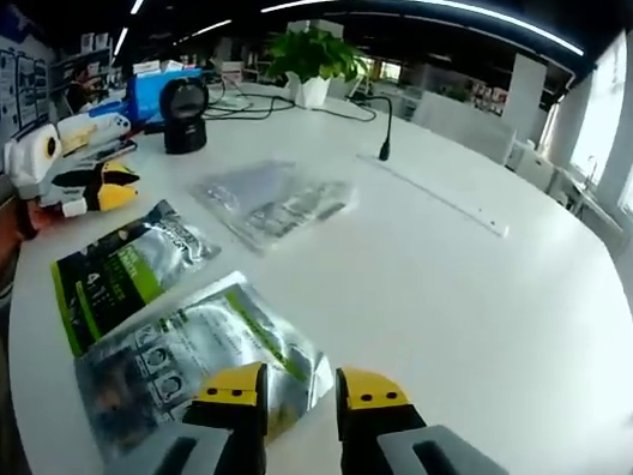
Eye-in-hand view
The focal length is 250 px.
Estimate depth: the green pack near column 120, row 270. 17.1 centimetres
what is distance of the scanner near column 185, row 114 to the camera 35.4 centimetres
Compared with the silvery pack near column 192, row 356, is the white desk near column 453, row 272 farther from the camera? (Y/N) Y
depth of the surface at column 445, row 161 53.6 centimetres
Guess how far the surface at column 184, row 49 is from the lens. 382.6 centimetres
